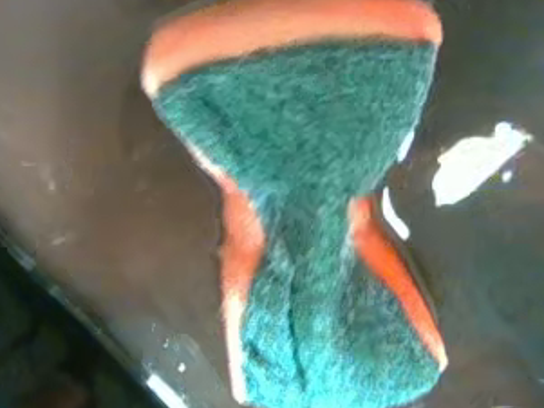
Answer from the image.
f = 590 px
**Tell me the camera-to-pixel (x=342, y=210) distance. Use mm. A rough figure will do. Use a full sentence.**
Measured from the camera, pixel (x=342, y=210) is 112 mm away.

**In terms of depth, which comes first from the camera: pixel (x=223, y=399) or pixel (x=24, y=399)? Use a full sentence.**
Pixel (x=223, y=399) and pixel (x=24, y=399) differ in depth, and the closer of them is pixel (x=24, y=399).

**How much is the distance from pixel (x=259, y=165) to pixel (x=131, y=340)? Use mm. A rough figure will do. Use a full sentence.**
The real-world distance between pixel (x=259, y=165) and pixel (x=131, y=340) is approximately 79 mm.

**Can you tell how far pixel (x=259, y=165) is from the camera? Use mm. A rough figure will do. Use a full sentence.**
Pixel (x=259, y=165) appears at a camera distance of 107 mm.

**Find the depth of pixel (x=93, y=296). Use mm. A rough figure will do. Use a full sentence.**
Measured from the camera, pixel (x=93, y=296) is 152 mm away.

